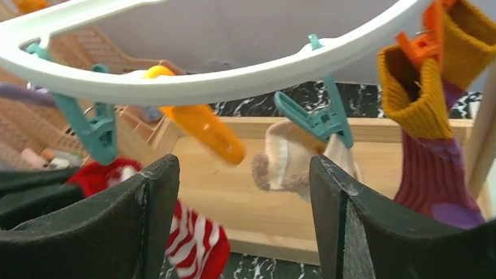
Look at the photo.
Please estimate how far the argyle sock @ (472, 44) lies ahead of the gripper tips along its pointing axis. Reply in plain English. 85 millimetres along the approach axis.
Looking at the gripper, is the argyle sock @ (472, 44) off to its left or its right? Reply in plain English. For the argyle sock @ (472, 44), it's right.
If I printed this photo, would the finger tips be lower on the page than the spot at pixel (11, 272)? No.
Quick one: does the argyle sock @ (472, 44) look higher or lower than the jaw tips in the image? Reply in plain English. In the image, the argyle sock @ (472, 44) appears higher than the jaw tips.
